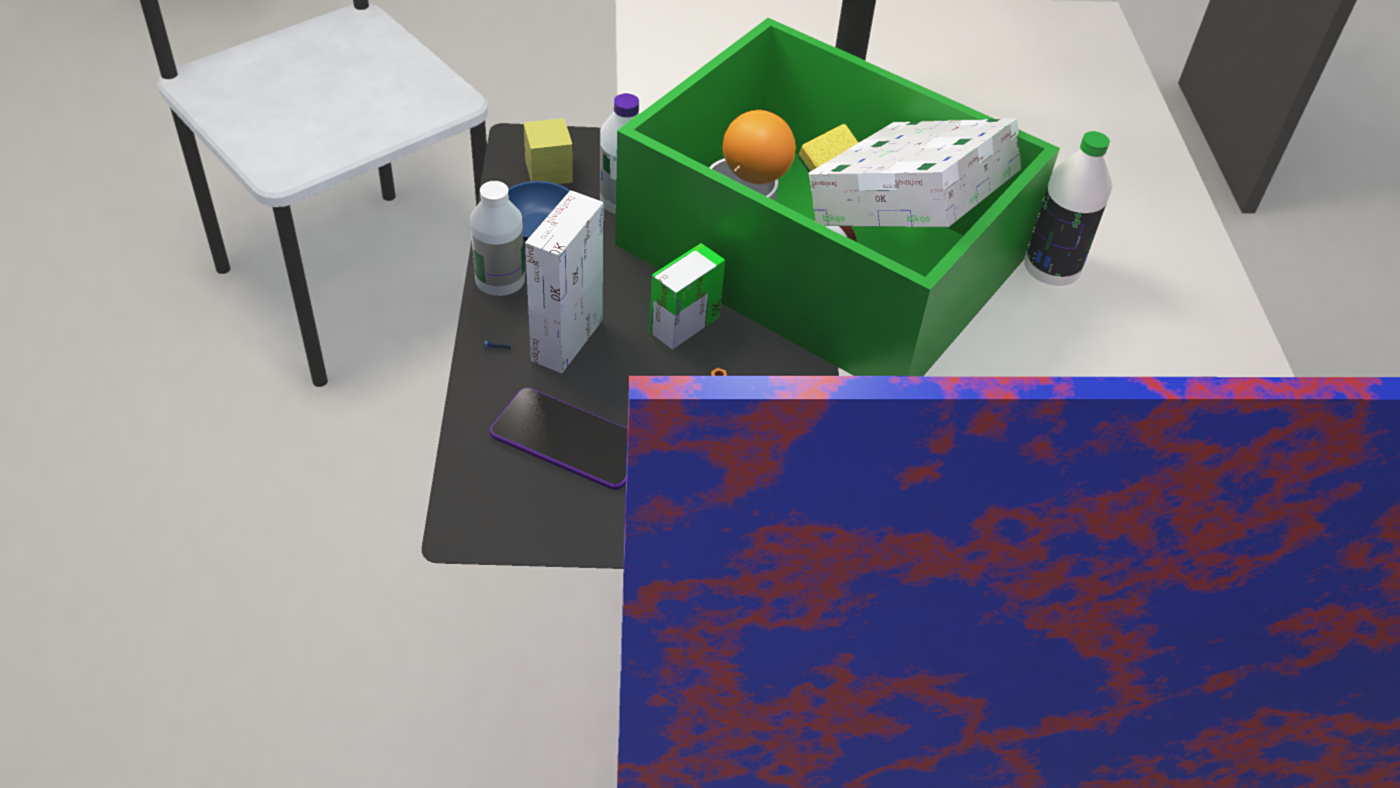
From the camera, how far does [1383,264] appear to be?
114.16 inches

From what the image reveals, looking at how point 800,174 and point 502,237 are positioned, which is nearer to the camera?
point 502,237

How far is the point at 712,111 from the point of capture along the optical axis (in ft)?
5.340

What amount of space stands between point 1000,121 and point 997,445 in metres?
0.722

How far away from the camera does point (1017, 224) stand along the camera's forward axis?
152.3 cm

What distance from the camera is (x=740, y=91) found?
1664 millimetres

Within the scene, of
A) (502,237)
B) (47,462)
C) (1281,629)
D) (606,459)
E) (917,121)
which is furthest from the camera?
(47,462)

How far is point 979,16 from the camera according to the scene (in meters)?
2.004

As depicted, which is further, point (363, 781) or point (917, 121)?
point (363, 781)

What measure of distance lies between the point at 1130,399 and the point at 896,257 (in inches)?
30.36

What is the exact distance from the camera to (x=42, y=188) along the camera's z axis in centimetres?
280.5

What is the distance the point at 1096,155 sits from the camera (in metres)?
1.494

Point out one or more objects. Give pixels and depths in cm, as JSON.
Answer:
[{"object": "bottle", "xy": [1070, 214], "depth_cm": 153.5}]

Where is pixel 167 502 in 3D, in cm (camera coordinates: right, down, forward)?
(-90.9, 18.5, 229.0)

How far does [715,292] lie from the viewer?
1.502 m

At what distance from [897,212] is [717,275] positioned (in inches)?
8.32

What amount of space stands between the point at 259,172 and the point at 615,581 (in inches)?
34.86

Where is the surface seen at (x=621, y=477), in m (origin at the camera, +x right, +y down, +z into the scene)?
(-0.080, 0.085, 1.368)
